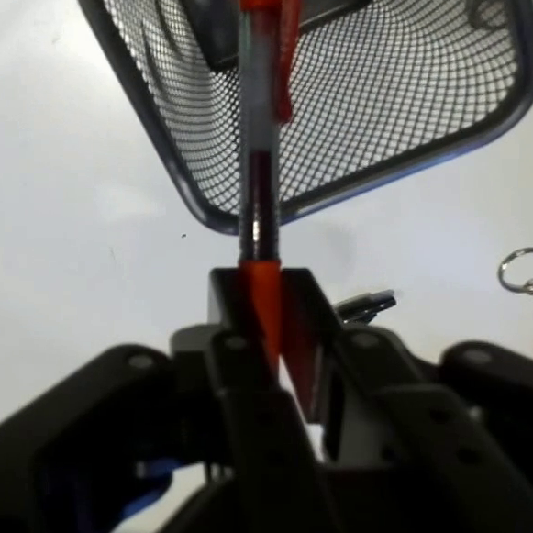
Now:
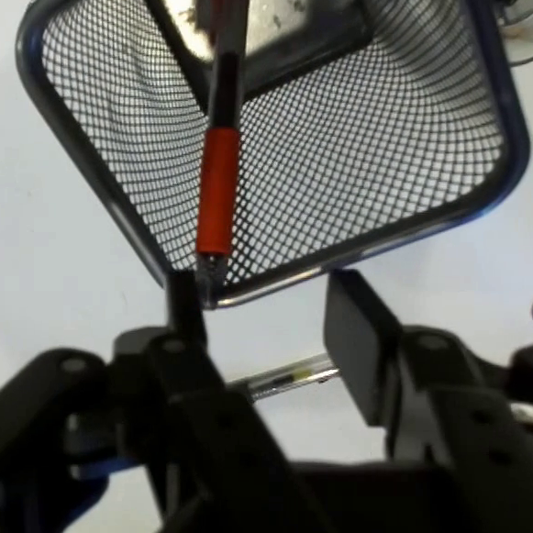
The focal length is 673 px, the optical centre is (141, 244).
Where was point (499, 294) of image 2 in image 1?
[469, 256]
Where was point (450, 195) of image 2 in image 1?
[466, 123]
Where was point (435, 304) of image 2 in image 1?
[410, 266]
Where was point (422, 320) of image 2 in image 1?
[397, 282]
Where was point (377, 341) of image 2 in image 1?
on the gripper
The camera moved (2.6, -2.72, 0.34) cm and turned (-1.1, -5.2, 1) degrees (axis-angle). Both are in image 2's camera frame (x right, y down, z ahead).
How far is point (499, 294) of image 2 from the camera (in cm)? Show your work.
Same point in image 1: (469, 256)
Lens distortion: small
With the camera's turn undone = (469, 256) rotated by (1.1, 5.2, -1) degrees = (548, 237)
Shift in y = 237 - 294 = -57 px
Pixels from centre = 237 - 244 = -7 px
Depth = (focal length · move down - pixels from centre · move ahead) / shift = (673 · (-2.72) - (-7) · 0.34) / (-57) = (-1830.56 - (-2.38)) / (-57) = -1828.18 / (-57) = 32.1 cm
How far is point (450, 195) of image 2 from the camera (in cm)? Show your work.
Same point in image 1: (466, 123)
Lens distortion: small
With the camera's turn undone = (466, 123) rotated by (1.1, 5.2, -1) degrees = (544, 97)
Shift in y = 97 - 195 = -98 px
Pixels from centre = 97 - 244 = -147 px
Depth = (focal length · move down - pixels from centre · move ahead) / shift = (673 · (-2.72) - (-147) · 0.34) / (-98) = (-1830.56 - (-49.98)) / (-98) = -1780.58 / (-98) = 18.2 cm
